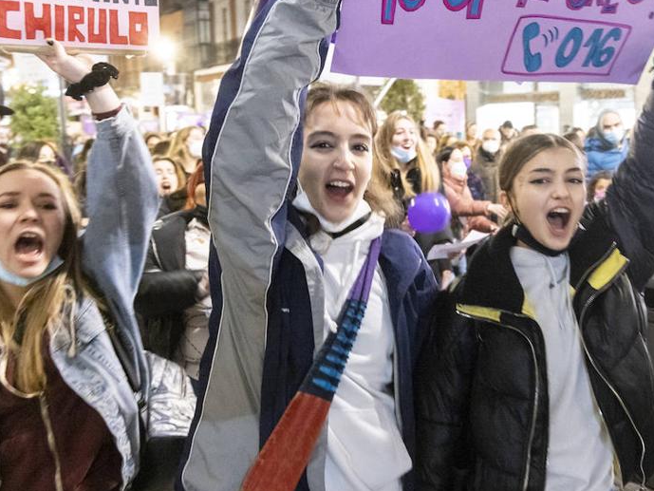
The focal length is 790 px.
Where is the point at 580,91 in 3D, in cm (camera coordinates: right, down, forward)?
(679, -412, 2063)

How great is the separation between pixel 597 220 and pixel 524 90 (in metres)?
21.5

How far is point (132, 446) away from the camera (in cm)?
231

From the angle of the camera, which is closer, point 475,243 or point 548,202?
point 548,202

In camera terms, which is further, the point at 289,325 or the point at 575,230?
the point at 575,230

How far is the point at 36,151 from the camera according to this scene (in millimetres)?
6752

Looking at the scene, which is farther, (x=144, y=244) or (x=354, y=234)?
(x=144, y=244)

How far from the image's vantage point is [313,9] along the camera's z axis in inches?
68.5

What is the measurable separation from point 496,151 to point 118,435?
380 inches

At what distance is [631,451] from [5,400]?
167 cm

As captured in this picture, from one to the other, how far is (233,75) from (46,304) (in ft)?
2.96

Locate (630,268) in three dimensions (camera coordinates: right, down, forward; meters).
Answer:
(0.88, 0.07, 2.24)

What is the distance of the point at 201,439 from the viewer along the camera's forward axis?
1.86 m

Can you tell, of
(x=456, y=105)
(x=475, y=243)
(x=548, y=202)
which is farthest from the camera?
(x=456, y=105)

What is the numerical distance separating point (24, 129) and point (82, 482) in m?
27.9

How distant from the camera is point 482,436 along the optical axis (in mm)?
2054

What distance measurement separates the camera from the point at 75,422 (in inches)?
87.8

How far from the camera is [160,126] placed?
20877 mm

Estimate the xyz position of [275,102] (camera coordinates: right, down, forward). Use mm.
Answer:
(-108, -306, 1698)

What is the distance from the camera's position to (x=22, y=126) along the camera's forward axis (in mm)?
28131

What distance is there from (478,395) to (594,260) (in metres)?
0.49

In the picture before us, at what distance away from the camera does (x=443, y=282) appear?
238 inches

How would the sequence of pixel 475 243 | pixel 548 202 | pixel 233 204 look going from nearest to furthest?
1. pixel 233 204
2. pixel 548 202
3. pixel 475 243
